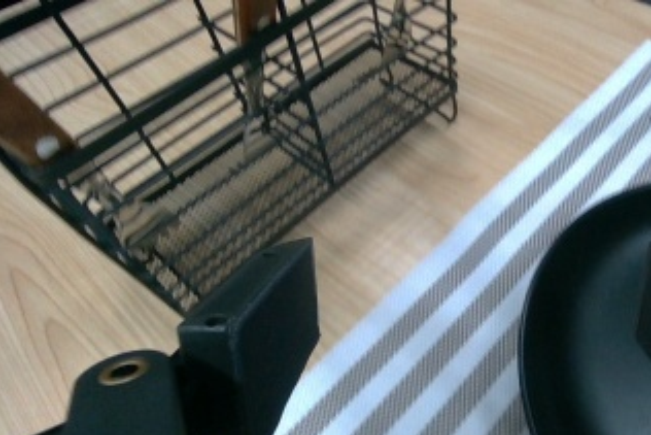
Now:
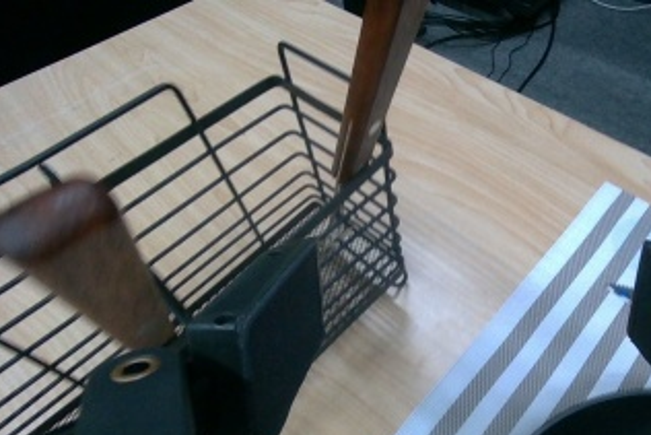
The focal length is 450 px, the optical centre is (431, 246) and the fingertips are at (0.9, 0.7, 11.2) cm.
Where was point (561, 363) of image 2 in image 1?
[609, 178]
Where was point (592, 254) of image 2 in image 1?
[635, 95]
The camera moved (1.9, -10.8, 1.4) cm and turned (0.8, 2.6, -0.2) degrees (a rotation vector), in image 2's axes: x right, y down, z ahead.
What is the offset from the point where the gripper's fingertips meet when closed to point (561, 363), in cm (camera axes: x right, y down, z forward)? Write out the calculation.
Match in image 1: (609, 178)
Lens distortion: small
Corrected for the turn = (609, 178) rotated by (-0.8, -2.6, 0.2) degrees = (586, 186)
Disparity in y = 186 - 363 = -177 px
Pixels from centre = 186 - 246 = -60 px
Depth = (focal length * move down - pixels from centre * move ahead) / disparity = (450 * (-10.8) - (-60) * 1.4) / (-177) = (-4860 - (-84)) / (-177) = -4776 / (-177) = 27.0 cm
Right of the camera = (x - centre x) * depth / focal length = (561 - 431) * 27.0 / 450 = 7.8 cm
Down from the camera = (y - centre y) * depth / focal length = (363 - 246) * 27.0 / 450 = 7.0 cm
Offset = (right, down, depth) - fingertips = (7.8, 7.0, 27.0) - (0.9, 0.7, 11.2) = (6.9, 6.3, 15.8) cm
Is that point where the fingertips would close? no
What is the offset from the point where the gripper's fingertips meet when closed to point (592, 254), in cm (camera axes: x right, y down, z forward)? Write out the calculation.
Match in image 1: (635, 95)
Lens distortion: small
Corrected for the turn = (635, 95) rotated by (-0.8, -2.6, 0.2) degrees = (611, 105)
Disparity in y = 105 - 254 = -149 px
Pixels from centre = 105 - 246 = -141 px
Depth = (focal length * move down - pixels from centre * move ahead) / disparity = (450 * (-10.8) - (-141) * 1.4) / (-149) = (-4860 - (-197.4)) / (-149) = -4662.6 / (-149) = 31.3 cm
Right of the camera = (x - centre x) * depth / focal length = (592 - 431) * 31.3 / 450 = 11.2 cm
Down from the camera = (y - centre y) * depth / focal length = (254 - 246) * 31.3 / 450 = 0.6 cm
Offset = (right, down, depth) - fingertips = (11.2, 0.6, 31.3) - (0.9, 0.7, 11.2) = (10.3, -0.1, 20.1) cm
Is that point where the fingertips would close? no
